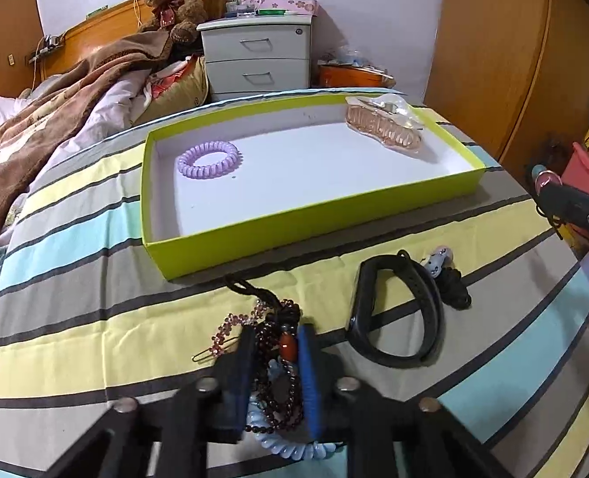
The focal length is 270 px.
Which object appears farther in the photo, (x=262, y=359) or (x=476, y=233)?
(x=476, y=233)

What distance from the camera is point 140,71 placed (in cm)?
65.4

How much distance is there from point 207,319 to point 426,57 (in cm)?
154.1

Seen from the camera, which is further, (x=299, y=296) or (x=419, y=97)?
(x=419, y=97)

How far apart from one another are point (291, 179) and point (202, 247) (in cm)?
9.9

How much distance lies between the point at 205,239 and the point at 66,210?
0.184 metres

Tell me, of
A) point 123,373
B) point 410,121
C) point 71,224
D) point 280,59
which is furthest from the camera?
point 280,59

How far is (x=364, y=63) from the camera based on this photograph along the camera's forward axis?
3.589 ft

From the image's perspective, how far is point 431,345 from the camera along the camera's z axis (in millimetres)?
121

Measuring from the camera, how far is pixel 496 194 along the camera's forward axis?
0.224m

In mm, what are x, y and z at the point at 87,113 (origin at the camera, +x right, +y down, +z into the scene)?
(-501, -330, 470)

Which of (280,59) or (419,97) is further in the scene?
(419,97)

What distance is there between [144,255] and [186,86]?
87.6 centimetres

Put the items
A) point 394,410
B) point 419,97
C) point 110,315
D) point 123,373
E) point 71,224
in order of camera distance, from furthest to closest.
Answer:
1. point 419,97
2. point 71,224
3. point 110,315
4. point 123,373
5. point 394,410

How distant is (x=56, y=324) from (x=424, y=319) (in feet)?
0.771

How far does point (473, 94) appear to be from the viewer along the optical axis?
706 mm

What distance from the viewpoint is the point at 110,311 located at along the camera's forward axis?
0.133 metres

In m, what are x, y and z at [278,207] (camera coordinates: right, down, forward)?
(-0.011, -0.023, 0.189)

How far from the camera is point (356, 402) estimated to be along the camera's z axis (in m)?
0.067

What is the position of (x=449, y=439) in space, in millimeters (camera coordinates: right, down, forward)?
(44, 53, 49)

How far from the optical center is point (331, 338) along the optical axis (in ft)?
0.438

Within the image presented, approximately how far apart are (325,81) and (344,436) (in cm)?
124.6

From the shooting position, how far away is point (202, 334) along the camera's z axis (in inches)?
5.15
